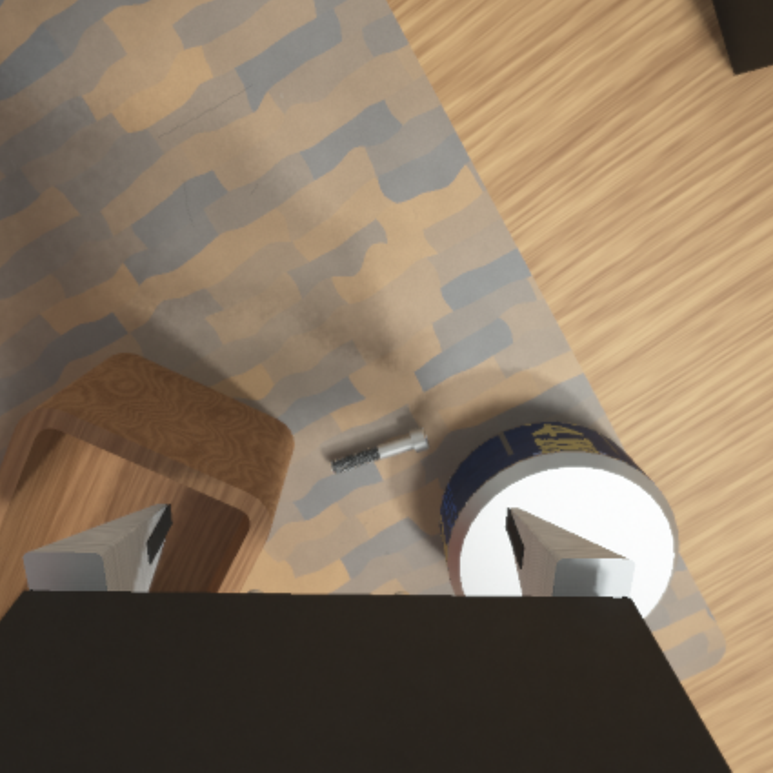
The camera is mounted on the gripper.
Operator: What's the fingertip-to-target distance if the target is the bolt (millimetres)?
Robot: 50 mm
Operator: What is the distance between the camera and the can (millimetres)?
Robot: 208 mm
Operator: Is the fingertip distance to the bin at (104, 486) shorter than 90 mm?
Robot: No
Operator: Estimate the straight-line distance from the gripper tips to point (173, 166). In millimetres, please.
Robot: 135 mm
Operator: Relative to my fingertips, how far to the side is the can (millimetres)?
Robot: Right: 77 mm
